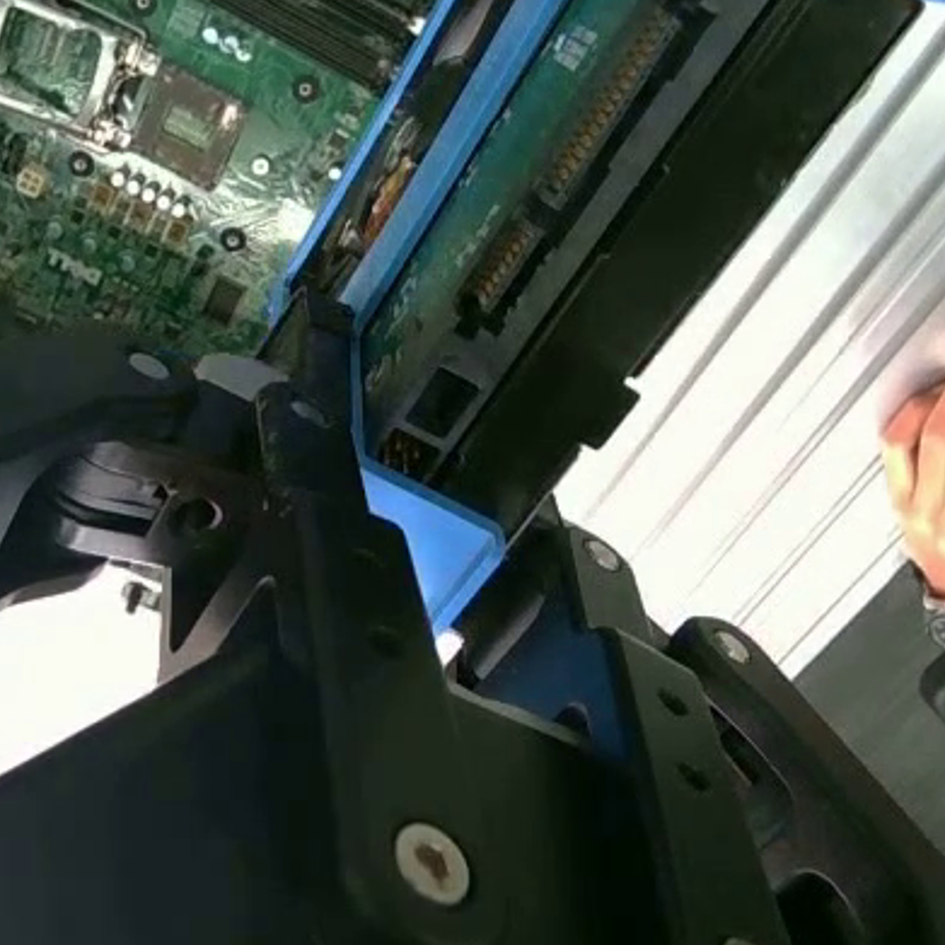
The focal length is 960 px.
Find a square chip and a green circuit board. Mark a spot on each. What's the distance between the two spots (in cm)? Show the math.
Square chip: pixel (192, 124), depth ≈ 41.5 cm
Green circuit board: pixel (165, 235), depth ≈ 44.0 cm
Gap across the image ≈ 4.6 cm
Depth gap = 44.0 - 41.5 = 2.5 cm
Total distance = sqrt(gap across the image^2 + depth gap^2) = sqrt(4.6^2 + 2.5^2) = 5.2 cm
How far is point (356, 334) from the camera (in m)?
0.160
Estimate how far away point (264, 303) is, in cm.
45.7
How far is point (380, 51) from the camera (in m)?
0.391
